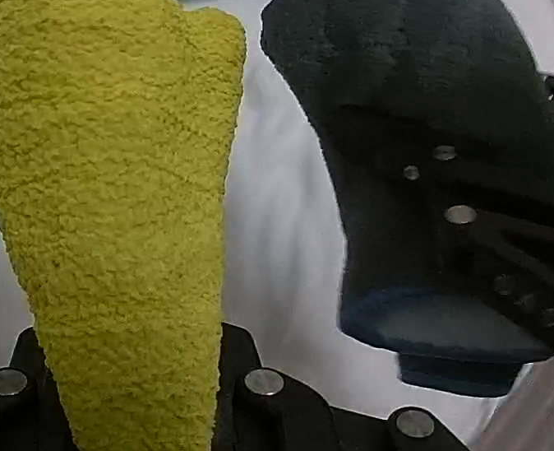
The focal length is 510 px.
Q: From where this photo was taken, how far away is the surface at (39, 416)? Tell me briefly.
A: 7.5 cm.
Q: For this photo, is the surface at (290, 234) or the surface at (57, 428) closer to the camera? Tell me briefly.
A: I'd say the surface at (57, 428).
Q: How far are the surface at (57, 428) and the surface at (348, 356) from each other? Tell me briefly.
A: Roughly 30.2 cm in a straight line.
Q: What's the depth to the surface at (300, 273)? Tell me briefly.
A: 34.9 cm, roughly.
Q: Tell me the distance from the camera to the surface at (268, 299). Tell me briefly.
A: Close to 33.5 cm.
Q: Where along the depth axis is the surface at (302, 172), counting from the camera? Tell me briefly.
A: Depth: 36.2 cm.
Q: Please tell me the depth of the surface at (348, 356) as seen from the camera. Tell me briefly.
A: Somewhere near 35.7 cm.
